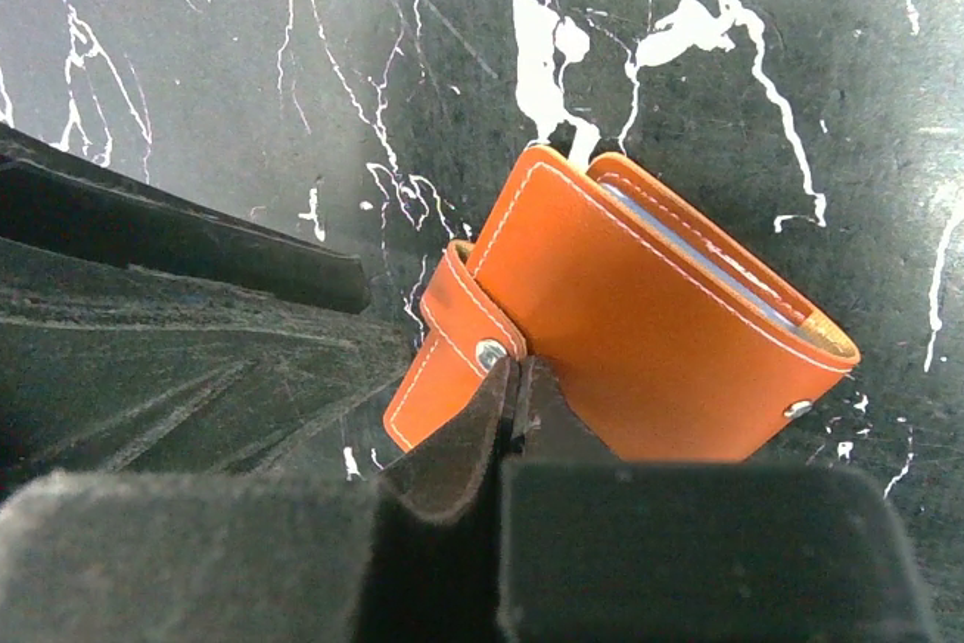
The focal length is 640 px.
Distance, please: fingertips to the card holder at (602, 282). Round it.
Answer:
0.03 m
